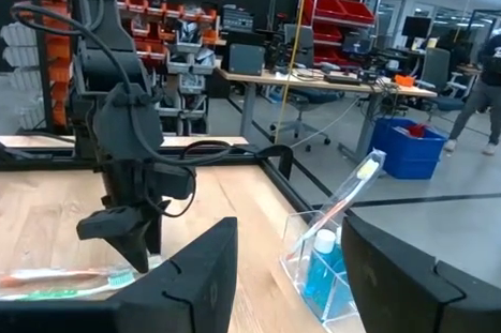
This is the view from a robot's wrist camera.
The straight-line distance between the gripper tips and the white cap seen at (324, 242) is 32 centimetres.
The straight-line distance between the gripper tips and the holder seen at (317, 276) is 34 centimetres.
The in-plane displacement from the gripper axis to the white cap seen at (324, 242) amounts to 7 centimetres right and 17 centimetres down.
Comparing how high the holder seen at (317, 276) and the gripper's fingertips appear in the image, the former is lower.
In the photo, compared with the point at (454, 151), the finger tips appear lower.
